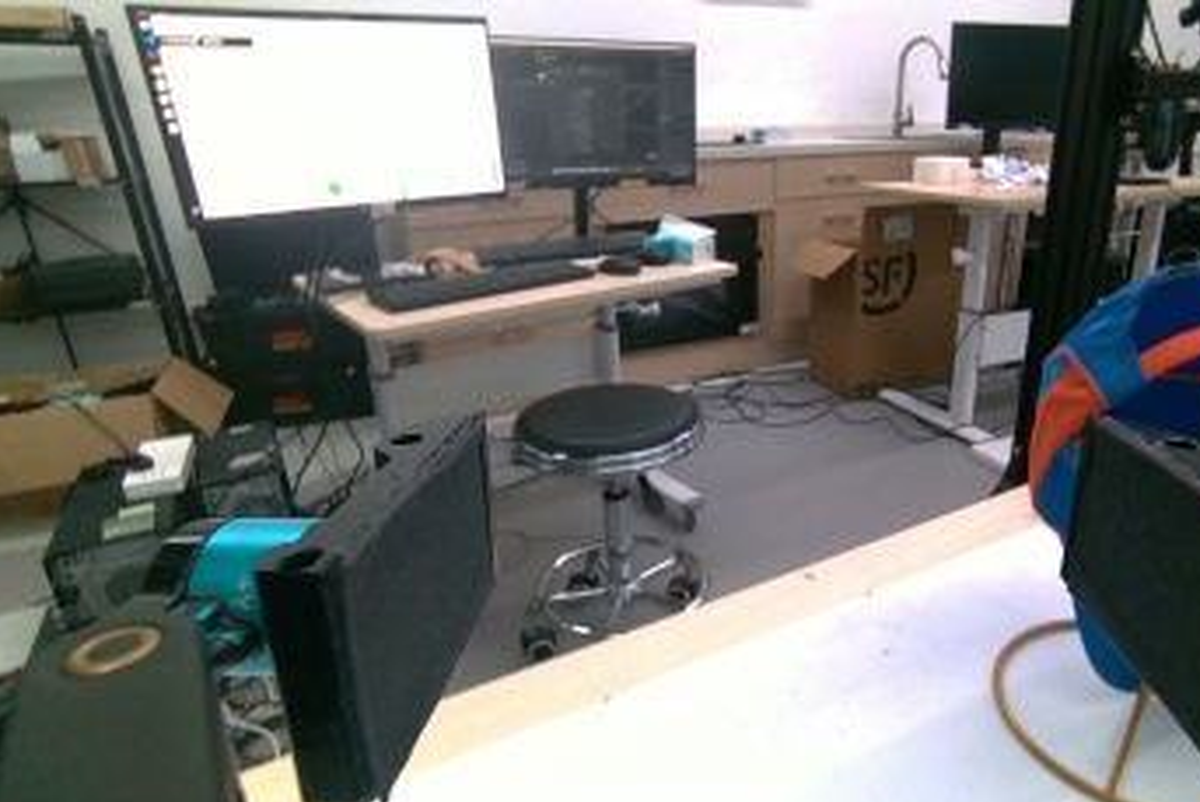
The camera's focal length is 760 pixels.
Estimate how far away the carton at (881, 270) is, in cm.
264.9
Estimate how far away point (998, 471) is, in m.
2.105
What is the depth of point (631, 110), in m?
1.782
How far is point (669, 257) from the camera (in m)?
1.715
